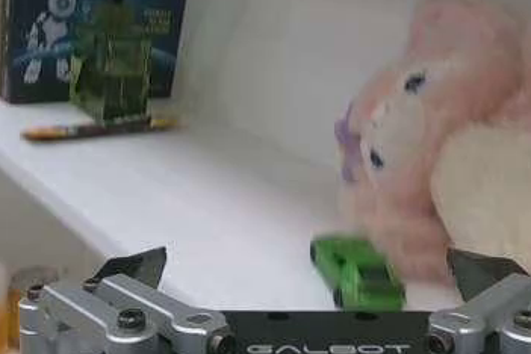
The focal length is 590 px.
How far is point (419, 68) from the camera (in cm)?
39.9
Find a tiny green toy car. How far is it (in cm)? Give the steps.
Pixel: (357, 273)
Edges: (330, 289), (384, 257)
Size in pixels = √((384 − 330)² + (289 − 257)²) = 63 px
Physical size ≈ 3.6 cm
Distance = focal length × physical size / size in pixels = 590 × 3.6 / 63 = 33.7 cm
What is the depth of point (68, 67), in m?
0.62
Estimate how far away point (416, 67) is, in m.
0.40
